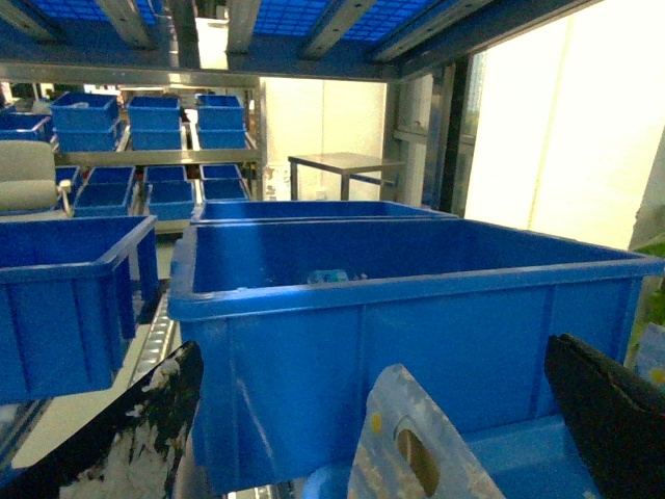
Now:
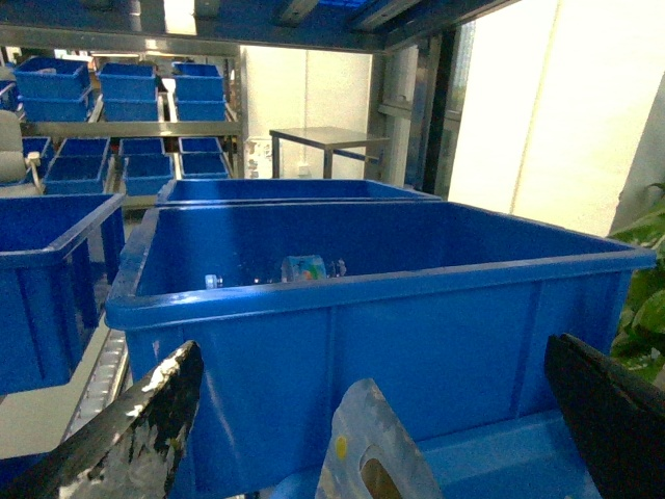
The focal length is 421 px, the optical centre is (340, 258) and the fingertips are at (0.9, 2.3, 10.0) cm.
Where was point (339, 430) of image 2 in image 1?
[373, 409]
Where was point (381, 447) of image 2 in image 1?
[413, 417]
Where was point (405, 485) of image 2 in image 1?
[435, 445]
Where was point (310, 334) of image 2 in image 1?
[342, 330]
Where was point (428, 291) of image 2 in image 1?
[448, 293]
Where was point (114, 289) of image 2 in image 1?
[174, 288]
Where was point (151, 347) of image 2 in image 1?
[205, 337]
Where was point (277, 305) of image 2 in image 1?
[315, 302]
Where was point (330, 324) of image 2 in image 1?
[361, 322]
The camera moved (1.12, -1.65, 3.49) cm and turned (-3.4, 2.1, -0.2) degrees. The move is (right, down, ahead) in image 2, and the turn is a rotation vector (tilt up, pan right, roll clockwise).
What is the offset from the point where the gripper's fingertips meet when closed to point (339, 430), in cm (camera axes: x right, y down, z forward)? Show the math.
Same point in image 1: (373, 409)
Lens distortion: small
Corrected for the turn = (373, 409) rotated by (3.4, -2.1, 0.2) degrees = (357, 381)
Disparity in y = 381 - 430 = -49 px
Pixels from centre = 381 - 258 = 123 px
Depth = (focal length · move down - pixels from centre · move ahead) / disparity = (421 · (-1.65) - 123 · 3.49) / (-49) = (-694.65 - 429.27) / (-49) = -1123.92 / (-49) = 22.9 cm
Right of the camera ≈ -0.1 cm
Down from the camera ≈ 9.5 cm
Offset = (right, down, depth) - fingertips = (-0.1, 9.5, 22.9) - (0.9, 2.3, 10.0) = (-1.0, 7.2, 12.9) cm
Between the fingers? no
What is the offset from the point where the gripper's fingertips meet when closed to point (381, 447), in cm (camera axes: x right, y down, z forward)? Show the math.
Same point in image 1: (413, 417)
Lens distortion: small
Corrected for the turn = (413, 417) rotated by (3.4, -2.1, 0.2) degrees = (395, 388)
Disparity in y = 388 - 447 = -59 px
Pixels from centre = 388 - 258 = 130 px
Depth = (focal length · move down - pixels from centre · move ahead) / disparity = (421 · (-1.65) - 130 · 3.49) / (-59) = (-694.65 - 453.7) / (-59) = -1148.35 / (-59) = 19.5 cm
Right of the camera = (x - centre x) · depth / focal length = (381 - 340) · 19.5 / 421 = 1.9 cm
Down from the camera = (y - centre y) · depth / focal length = (447 - 258) · 19.5 / 421 = 8.8 cm
Offset = (right, down, depth) - fingertips = (1.9, 8.8, 19.5) - (0.9, 2.3, 10.0) = (1.0, 6.5, 9.5) cm
Between the fingers? no
